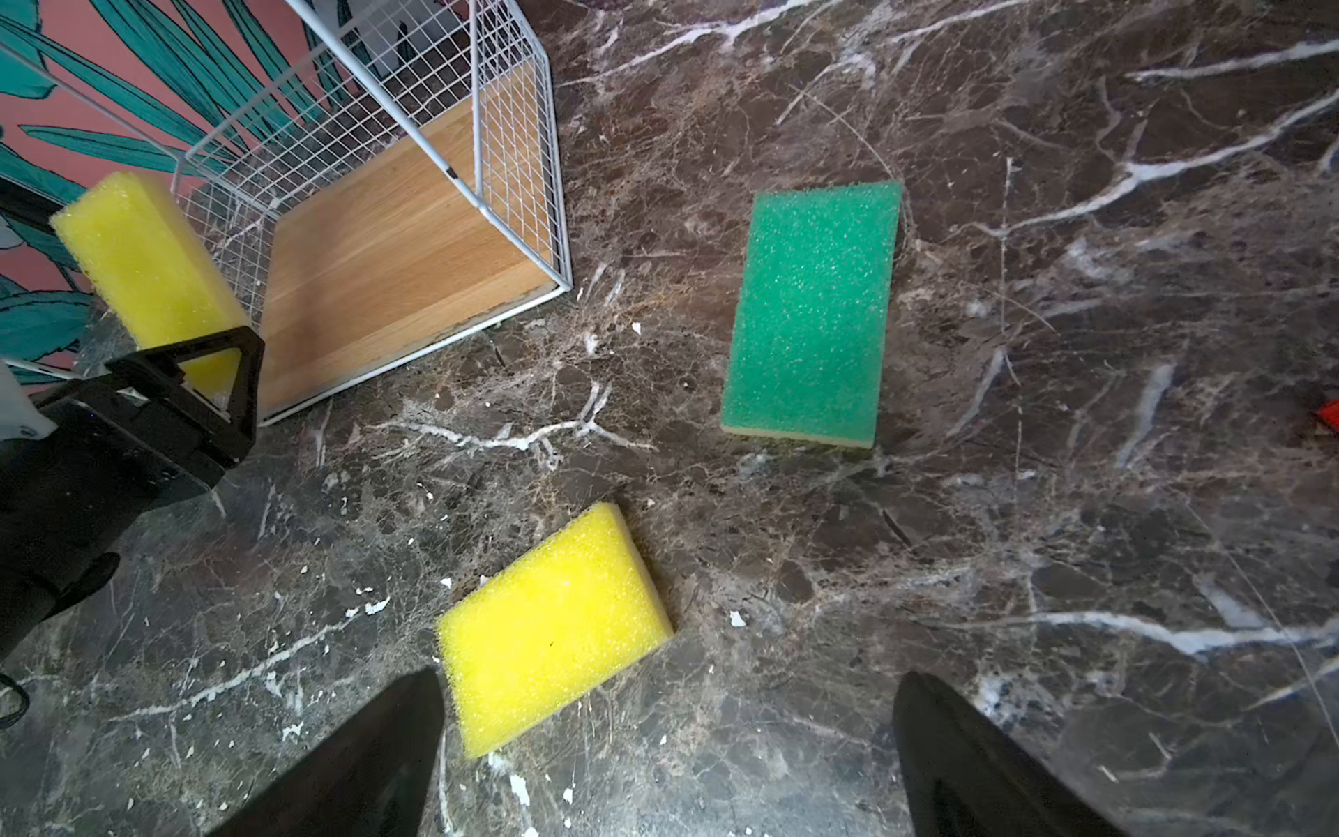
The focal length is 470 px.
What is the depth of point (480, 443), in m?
0.30
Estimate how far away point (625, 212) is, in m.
0.30
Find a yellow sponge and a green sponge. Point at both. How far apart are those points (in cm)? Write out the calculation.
Yellow sponge: pixel (565, 620), depth ≈ 22.3 cm
Green sponge: pixel (806, 350), depth ≈ 21.4 cm
Difference across the image ≈ 16.2 cm
Depth difference = 22.3 - 21.4 = 0.9 cm
Distance = sqrt(difference across the image^2 + depth difference^2) = sqrt(16.2^2 + 0.9^2) = 16.2 cm
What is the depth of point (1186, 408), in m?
0.17
